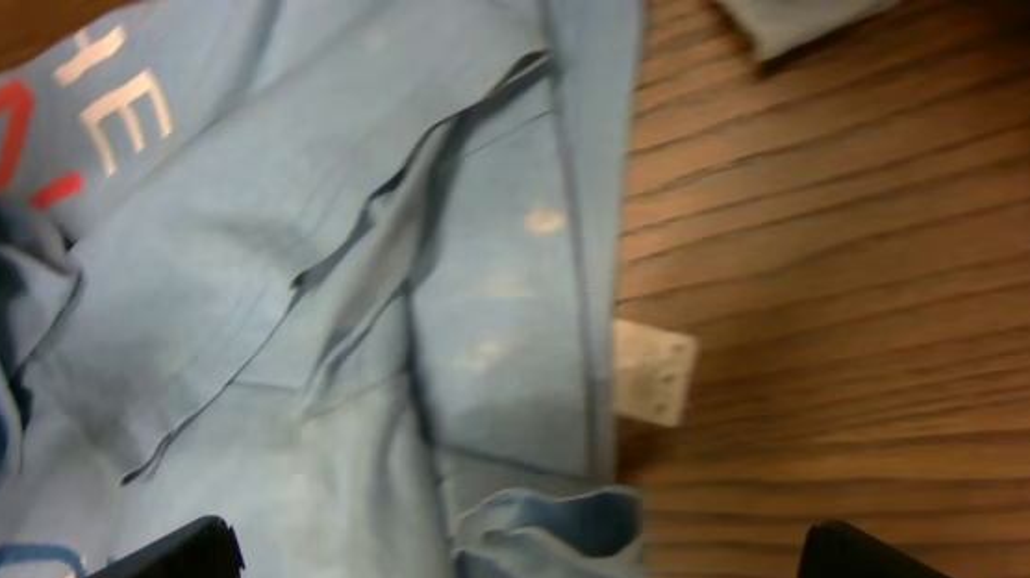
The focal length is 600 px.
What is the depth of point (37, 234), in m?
0.212
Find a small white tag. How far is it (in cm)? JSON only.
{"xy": [654, 351], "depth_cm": 16.9}
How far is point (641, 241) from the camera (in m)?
0.168
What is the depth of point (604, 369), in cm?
17.0
